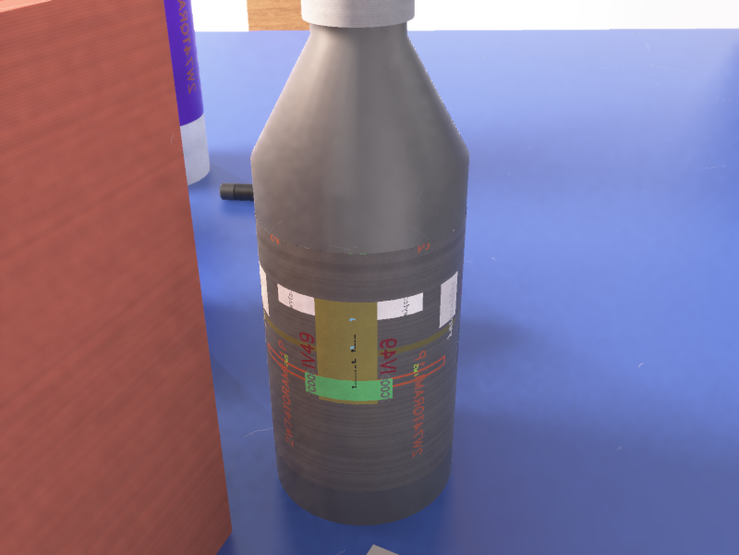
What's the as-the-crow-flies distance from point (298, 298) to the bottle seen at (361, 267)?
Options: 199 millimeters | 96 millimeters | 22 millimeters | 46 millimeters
22 millimeters
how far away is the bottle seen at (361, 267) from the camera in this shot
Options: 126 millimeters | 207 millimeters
207 millimeters
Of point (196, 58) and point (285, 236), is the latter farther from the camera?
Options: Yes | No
No
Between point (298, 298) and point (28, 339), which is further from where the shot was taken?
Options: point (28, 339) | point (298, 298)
point (298, 298)
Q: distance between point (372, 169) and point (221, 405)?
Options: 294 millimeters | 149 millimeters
149 millimeters
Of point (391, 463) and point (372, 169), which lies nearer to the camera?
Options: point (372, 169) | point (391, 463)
point (372, 169)
